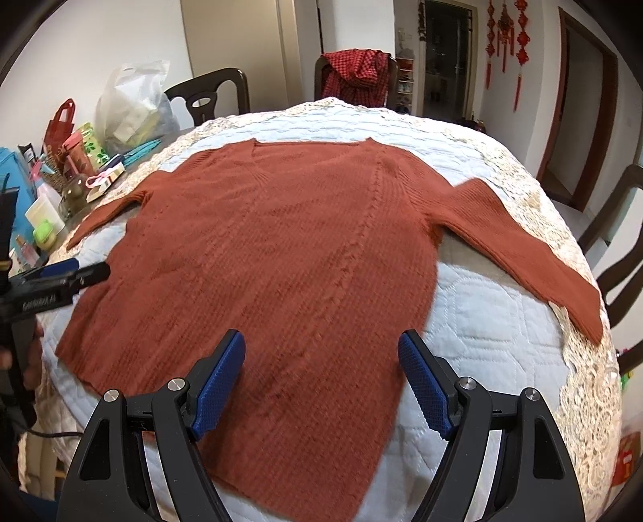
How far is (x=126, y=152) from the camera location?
24.06 inches

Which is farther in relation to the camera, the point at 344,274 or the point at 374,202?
the point at 374,202

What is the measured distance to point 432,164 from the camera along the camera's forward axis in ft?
0.96

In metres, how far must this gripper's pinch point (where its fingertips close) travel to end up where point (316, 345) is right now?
0.01

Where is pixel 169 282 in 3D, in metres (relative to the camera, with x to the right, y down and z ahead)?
(-0.119, 0.011, 0.170)

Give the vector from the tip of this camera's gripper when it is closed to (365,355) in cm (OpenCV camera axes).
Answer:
(2.4, 1.1, 0.1)

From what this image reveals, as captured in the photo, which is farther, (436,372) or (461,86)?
(461,86)

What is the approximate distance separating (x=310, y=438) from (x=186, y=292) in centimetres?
13.0

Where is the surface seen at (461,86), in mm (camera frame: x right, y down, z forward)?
(2032, -2630, 2385)

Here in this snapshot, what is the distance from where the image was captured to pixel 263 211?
8.82 inches

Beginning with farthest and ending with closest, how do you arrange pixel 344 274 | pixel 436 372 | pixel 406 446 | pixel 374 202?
1. pixel 374 202
2. pixel 344 274
3. pixel 406 446
4. pixel 436 372

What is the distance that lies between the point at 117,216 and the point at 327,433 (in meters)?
0.40

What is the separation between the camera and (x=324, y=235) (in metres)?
0.20

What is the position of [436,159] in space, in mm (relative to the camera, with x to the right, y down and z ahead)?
(166, -157, 301)

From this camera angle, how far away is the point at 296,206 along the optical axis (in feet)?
0.74

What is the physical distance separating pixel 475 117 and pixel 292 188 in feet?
11.85

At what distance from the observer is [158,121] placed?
0.63 meters

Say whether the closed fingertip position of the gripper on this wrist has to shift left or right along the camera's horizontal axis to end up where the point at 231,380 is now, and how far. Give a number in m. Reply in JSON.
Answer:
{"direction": "left", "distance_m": 0.039}

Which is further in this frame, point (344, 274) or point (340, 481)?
point (344, 274)

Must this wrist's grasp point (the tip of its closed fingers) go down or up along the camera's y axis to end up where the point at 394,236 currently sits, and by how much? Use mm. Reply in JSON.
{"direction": "up", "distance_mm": 62}

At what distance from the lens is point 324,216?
21.2 centimetres

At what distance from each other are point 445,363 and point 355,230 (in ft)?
0.44

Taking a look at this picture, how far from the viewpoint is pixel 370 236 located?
191 millimetres

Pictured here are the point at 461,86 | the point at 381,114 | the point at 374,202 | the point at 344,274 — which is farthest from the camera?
the point at 461,86

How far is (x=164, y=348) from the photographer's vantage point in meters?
0.13

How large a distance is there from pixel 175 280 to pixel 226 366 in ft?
0.38

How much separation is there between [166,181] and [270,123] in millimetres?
275
